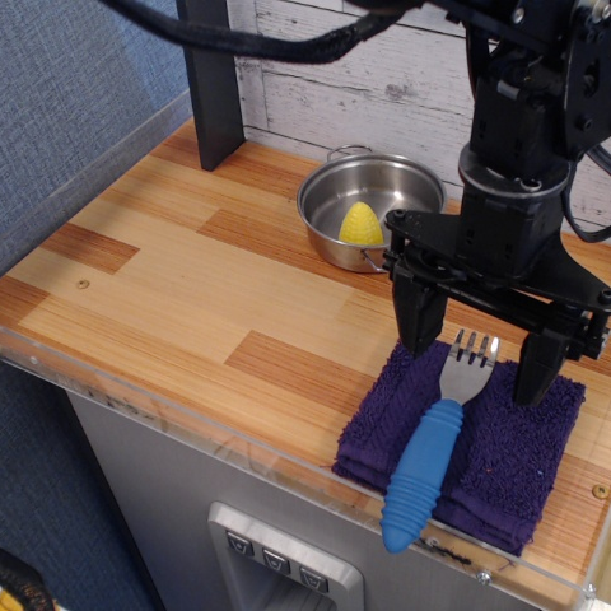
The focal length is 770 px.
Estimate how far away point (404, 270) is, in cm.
33.0
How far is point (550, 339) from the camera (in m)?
0.304
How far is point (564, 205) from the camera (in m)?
0.318
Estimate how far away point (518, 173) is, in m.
0.268
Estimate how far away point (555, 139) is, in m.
0.264
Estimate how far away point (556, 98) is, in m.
0.251
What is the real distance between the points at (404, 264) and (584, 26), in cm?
13.3
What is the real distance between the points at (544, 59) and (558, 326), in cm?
10.2
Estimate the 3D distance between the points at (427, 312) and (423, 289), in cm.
2.0
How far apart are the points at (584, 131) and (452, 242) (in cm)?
7.7
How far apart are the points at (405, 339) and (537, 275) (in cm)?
7.6
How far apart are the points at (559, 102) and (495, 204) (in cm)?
4.5
